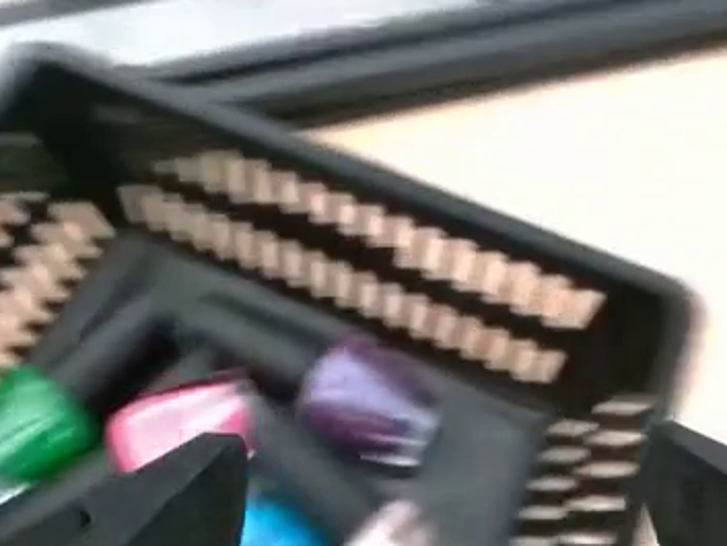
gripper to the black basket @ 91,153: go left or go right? left
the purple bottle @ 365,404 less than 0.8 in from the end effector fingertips No.
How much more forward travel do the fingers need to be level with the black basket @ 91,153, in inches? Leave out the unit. 3.0
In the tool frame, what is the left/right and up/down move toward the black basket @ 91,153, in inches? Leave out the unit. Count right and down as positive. [-3.3, -1.6]
